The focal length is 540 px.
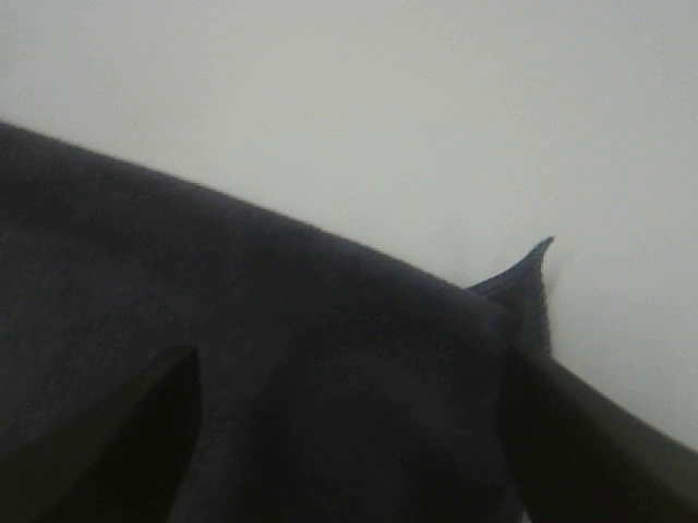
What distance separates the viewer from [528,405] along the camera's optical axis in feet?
0.337

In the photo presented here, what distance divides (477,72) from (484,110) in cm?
2.1

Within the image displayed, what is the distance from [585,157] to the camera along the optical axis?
0.191 metres

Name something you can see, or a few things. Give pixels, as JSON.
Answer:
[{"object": "towel", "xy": [218, 326]}]

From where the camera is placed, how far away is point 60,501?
63 mm

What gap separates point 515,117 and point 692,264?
0.250ft

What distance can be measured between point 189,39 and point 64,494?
0.659 feet

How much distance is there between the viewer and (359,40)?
0.742 feet

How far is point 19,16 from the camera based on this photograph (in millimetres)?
233

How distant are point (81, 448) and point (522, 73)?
19.8cm

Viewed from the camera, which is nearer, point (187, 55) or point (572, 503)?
point (572, 503)

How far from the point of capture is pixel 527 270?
0.538 feet

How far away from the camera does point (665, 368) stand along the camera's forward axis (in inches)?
5.91

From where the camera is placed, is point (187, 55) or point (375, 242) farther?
point (187, 55)

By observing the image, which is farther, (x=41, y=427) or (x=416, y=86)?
(x=416, y=86)

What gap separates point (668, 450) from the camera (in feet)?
0.251

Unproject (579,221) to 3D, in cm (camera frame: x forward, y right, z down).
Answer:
(17.6, 7.4, -0.7)

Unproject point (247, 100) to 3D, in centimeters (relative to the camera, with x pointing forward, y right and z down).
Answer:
(20.7, -3.9, -5.4)
